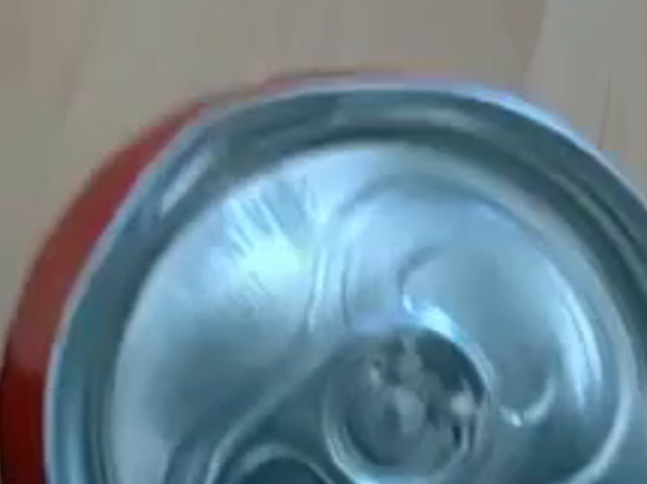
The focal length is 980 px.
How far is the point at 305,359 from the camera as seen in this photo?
0.089 metres

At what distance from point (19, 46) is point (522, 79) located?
0.108m

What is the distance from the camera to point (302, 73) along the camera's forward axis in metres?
0.207

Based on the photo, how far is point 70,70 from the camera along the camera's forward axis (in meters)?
0.197

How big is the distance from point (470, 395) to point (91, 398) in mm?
34

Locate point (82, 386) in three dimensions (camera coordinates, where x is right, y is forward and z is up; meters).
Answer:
(-0.021, 0.084, -0.013)

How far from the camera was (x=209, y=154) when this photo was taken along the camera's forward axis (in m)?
0.089

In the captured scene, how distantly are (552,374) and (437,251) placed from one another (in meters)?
0.015

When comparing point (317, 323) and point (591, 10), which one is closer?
point (317, 323)

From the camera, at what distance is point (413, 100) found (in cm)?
9.3

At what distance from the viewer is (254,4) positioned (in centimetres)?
20.7

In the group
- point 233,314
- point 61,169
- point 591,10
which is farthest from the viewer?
point 591,10

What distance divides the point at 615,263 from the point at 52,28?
0.462ft

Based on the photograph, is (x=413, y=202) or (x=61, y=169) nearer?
(x=413, y=202)

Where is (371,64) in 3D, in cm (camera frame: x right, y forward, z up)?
(1.0, 21.0, 3.8)

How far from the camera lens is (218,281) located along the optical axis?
89 millimetres

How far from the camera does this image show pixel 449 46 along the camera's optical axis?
0.214 m
